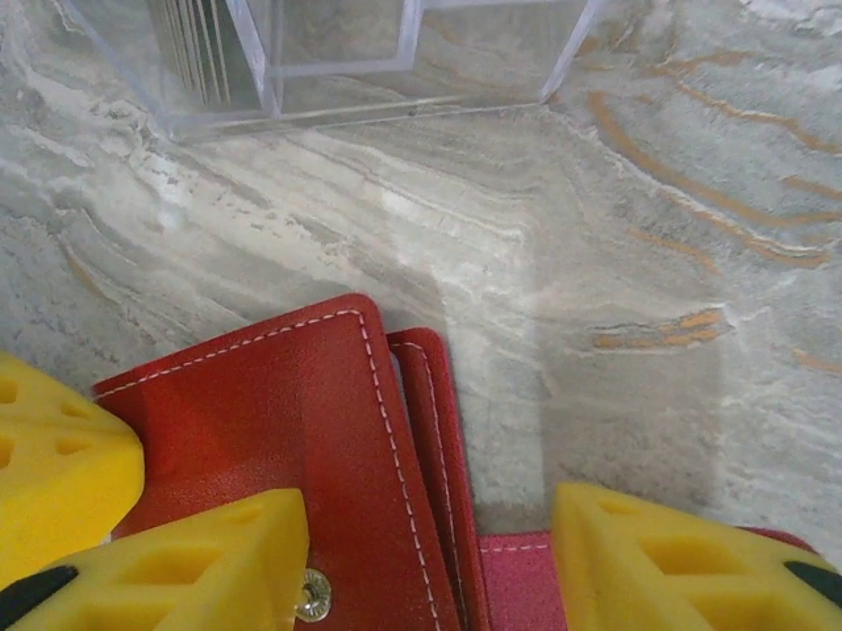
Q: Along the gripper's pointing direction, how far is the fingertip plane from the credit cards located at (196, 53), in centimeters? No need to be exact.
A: roughly 4 centimeters
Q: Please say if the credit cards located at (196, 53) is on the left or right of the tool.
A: left
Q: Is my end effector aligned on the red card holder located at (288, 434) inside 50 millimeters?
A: yes
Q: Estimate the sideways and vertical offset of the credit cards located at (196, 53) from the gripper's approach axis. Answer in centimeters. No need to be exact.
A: left 5 centimeters, up 8 centimeters
